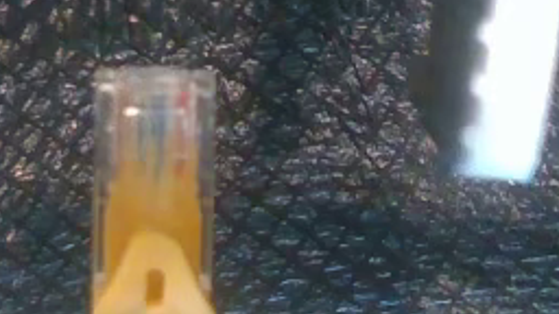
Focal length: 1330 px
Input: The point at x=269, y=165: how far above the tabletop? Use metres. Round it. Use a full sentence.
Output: The point at x=269, y=165 is 0.00 m above the tabletop.
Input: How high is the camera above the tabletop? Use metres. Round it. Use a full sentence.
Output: The lens's height over the tabletop is 0.39 m.
